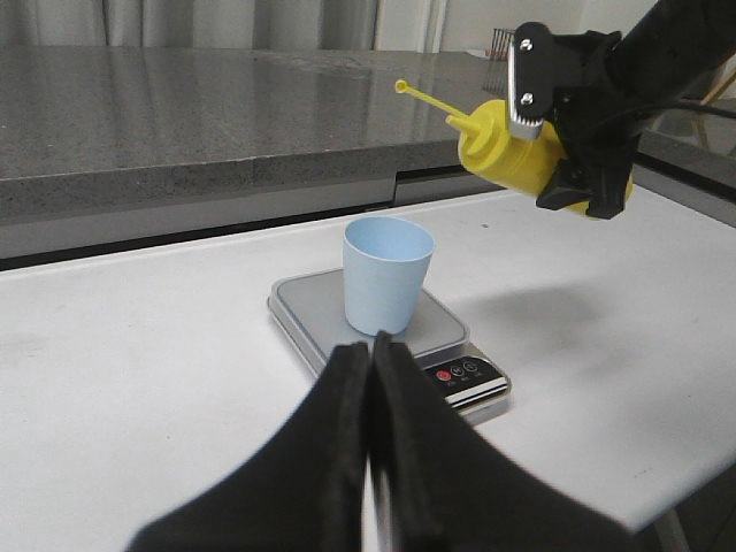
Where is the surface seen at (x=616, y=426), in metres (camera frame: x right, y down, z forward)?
(0.202, 0.143, 0.463)

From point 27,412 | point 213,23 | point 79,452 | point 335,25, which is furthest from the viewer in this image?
point 335,25

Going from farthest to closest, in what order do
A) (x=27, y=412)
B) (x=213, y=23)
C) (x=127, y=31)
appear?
(x=213, y=23), (x=127, y=31), (x=27, y=412)

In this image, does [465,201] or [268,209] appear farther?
[465,201]

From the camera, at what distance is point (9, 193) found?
52.2 cm

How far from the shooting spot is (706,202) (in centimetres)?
91.3

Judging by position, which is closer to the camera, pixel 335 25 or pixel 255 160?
pixel 255 160

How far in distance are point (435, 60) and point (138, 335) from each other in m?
1.073

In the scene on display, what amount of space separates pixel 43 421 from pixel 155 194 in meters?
0.261

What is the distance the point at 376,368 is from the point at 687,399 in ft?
1.602

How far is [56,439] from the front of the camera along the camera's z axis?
39.0cm

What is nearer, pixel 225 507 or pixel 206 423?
pixel 225 507

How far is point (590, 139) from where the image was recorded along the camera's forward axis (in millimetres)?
397

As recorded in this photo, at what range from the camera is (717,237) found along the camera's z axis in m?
0.835

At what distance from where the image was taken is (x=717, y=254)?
0.777 m

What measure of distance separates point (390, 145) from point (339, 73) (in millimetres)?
428

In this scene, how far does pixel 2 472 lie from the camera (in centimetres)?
36.2

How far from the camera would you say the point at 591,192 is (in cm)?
41.1

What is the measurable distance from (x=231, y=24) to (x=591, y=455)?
1098mm

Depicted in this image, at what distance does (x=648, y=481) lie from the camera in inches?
16.37

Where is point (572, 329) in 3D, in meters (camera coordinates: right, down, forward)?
(0.207, 0.080, 0.578)

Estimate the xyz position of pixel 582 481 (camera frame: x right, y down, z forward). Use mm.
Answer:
(154, 166, 409)

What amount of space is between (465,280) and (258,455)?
58.0 centimetres
